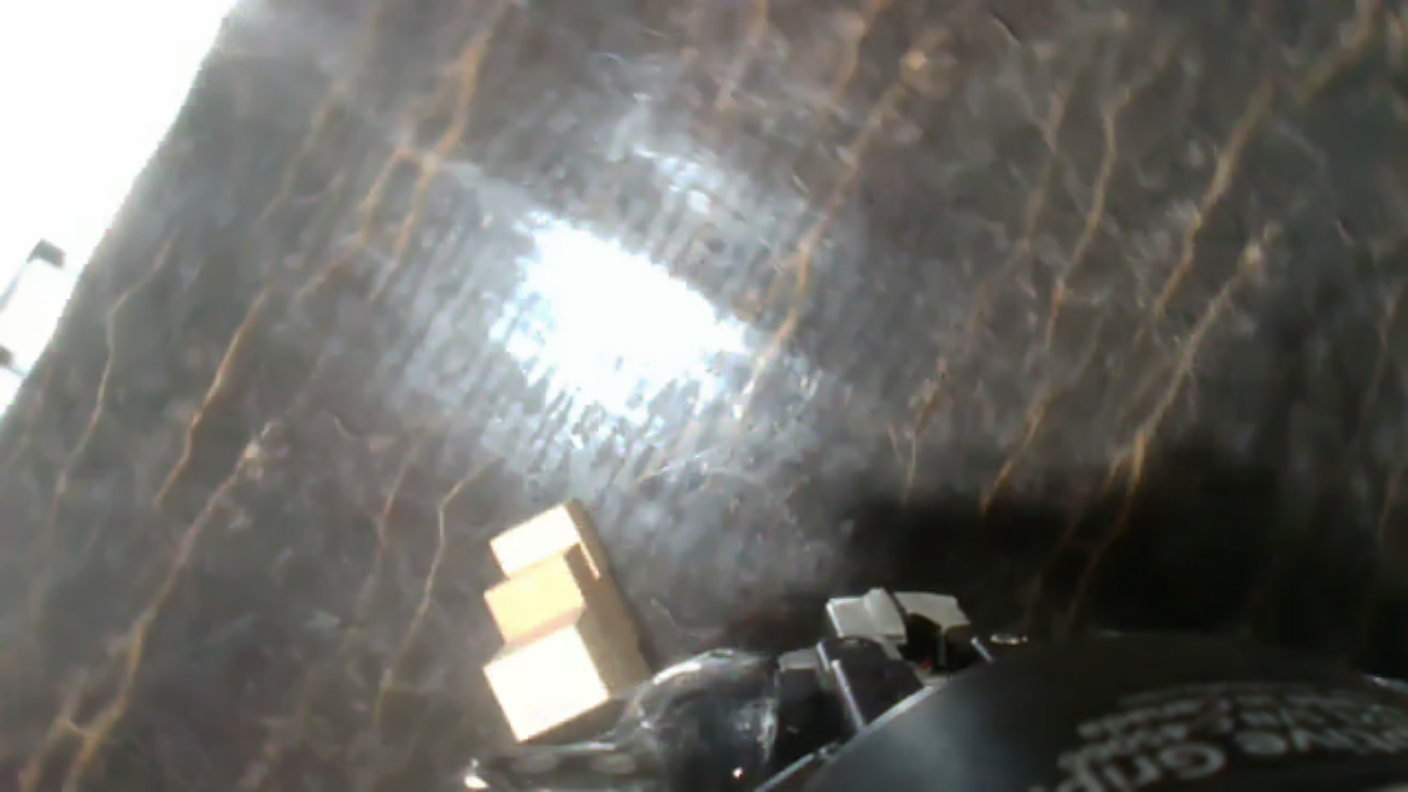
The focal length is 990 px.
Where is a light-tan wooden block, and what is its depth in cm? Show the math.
Pixel: (559, 529)
Opposite edges: (496, 539), (595, 539)
Size in the image = 595 - 496 = 99 px
True size ≈ 4.0 cm
Distance from the camera = focal length · true size / size in the image = 990 · 4.0 / 99 = 40.0 cm
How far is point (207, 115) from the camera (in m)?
0.404
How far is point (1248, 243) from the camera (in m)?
0.401
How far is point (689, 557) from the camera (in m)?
0.398
